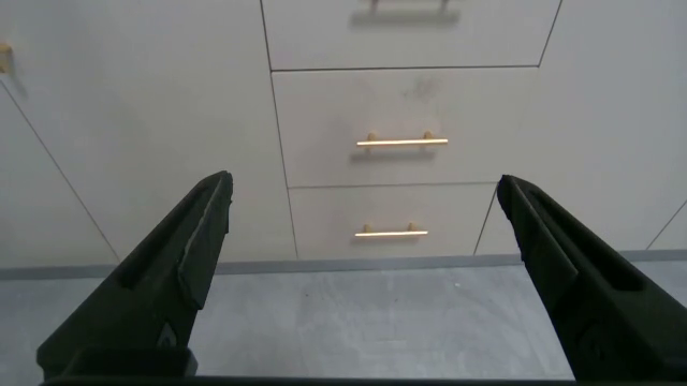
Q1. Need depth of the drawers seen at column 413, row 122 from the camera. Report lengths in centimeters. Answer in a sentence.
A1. Relative to the camera, the drawers seen at column 413, row 122 sits at a depth of 59.7 centimeters.

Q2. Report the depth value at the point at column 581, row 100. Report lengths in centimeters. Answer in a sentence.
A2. The point at column 581, row 100 appears at a camera distance of 58.1 centimeters.

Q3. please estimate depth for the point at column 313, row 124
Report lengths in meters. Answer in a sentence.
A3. In this image, the depth of the point at column 313, row 124 is roughly 0.594 meters.

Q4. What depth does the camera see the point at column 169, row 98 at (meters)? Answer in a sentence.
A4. In this image, the depth of the point at column 169, row 98 is roughly 0.552 meters.

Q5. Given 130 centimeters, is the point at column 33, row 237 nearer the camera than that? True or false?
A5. True.

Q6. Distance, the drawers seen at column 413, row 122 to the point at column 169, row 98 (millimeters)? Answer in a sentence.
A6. The distance from the drawers seen at column 413, row 122 to the point at column 169, row 98 is 397 millimeters.

